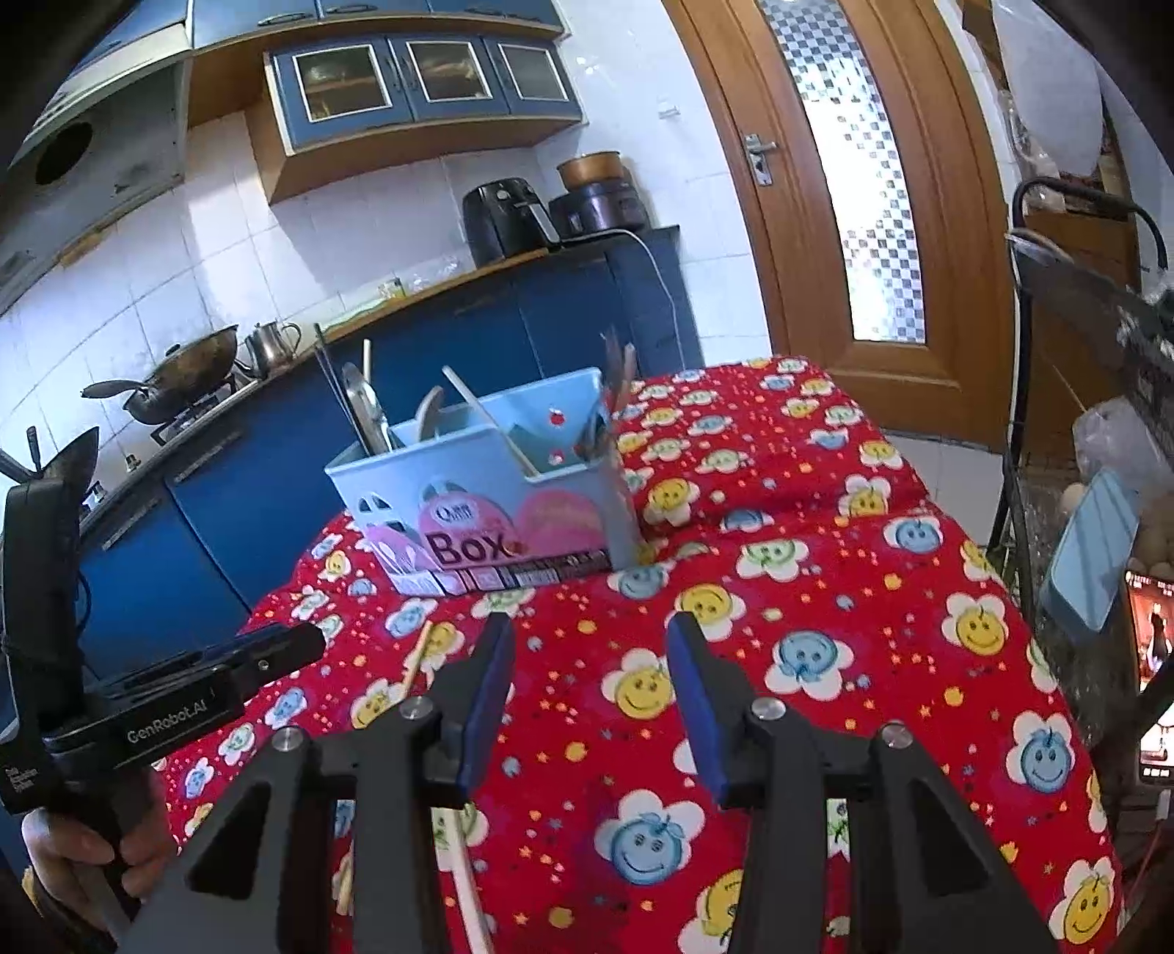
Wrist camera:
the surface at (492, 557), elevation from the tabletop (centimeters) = 2.4
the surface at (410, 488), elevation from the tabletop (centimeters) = 8.1
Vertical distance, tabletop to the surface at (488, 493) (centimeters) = 6.7
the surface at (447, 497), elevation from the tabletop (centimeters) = 7.0
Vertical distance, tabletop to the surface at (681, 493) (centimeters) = 0.0
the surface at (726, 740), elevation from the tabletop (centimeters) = 9.0
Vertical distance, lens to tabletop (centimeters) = 16.7
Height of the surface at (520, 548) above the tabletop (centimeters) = 2.7
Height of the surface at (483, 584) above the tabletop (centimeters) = 0.0
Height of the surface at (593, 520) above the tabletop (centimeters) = 3.4
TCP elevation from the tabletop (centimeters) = 7.2
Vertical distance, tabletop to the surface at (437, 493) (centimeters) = 7.4
